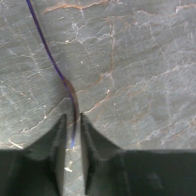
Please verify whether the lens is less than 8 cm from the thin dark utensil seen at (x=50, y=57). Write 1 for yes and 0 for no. 0
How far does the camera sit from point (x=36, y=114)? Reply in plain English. I'd estimate 15.5 cm.
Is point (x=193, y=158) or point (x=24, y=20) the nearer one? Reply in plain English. Point (x=193, y=158) is nearer the lens.
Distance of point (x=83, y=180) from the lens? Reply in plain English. Point (x=83, y=180) sits about 18.1 cm away.
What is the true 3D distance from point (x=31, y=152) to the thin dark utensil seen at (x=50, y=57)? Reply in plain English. 10.0 cm
